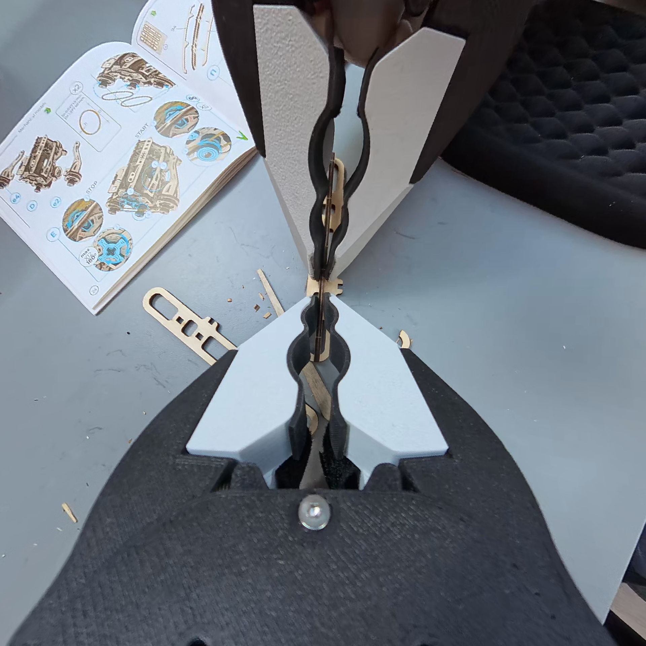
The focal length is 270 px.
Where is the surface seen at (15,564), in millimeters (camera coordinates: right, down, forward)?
(-165, 129, 145)

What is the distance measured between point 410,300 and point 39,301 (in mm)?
232

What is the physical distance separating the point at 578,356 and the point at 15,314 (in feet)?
1.098

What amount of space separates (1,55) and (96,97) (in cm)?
11.4

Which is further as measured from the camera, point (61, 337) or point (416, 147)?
point (61, 337)

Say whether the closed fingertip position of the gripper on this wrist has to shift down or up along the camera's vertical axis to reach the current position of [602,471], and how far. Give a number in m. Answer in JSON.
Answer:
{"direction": "down", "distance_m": 0.088}

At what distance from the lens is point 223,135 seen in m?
0.177

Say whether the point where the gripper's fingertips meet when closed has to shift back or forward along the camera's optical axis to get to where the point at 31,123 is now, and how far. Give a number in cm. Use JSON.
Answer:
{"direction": "forward", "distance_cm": 3.6}

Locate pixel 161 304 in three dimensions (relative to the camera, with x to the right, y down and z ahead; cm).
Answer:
(-10.0, -1.1, 16.7)

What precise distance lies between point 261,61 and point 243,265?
0.099m

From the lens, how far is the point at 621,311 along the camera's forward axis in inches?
5.81

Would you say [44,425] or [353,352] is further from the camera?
[44,425]

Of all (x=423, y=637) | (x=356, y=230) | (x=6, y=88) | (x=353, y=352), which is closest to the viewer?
(x=423, y=637)

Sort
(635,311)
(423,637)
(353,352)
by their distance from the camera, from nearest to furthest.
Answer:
(423,637), (353,352), (635,311)

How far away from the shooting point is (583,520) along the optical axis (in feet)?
0.431

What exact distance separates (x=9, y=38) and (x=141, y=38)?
0.117 meters

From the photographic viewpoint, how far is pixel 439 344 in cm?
15.2

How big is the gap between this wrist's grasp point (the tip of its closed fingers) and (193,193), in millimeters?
107

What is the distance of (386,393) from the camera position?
7.9 centimetres

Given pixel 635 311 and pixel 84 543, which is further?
pixel 635 311

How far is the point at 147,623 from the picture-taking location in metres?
0.039

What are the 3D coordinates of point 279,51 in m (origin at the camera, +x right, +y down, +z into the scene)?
(-0.014, -0.087, 0.087)

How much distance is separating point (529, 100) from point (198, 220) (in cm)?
20.9

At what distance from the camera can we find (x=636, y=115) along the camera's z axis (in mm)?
149

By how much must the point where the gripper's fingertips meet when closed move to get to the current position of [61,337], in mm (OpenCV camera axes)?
(-161, 24, 15)

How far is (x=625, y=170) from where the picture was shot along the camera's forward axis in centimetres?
14.2

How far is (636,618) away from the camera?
21.35 inches
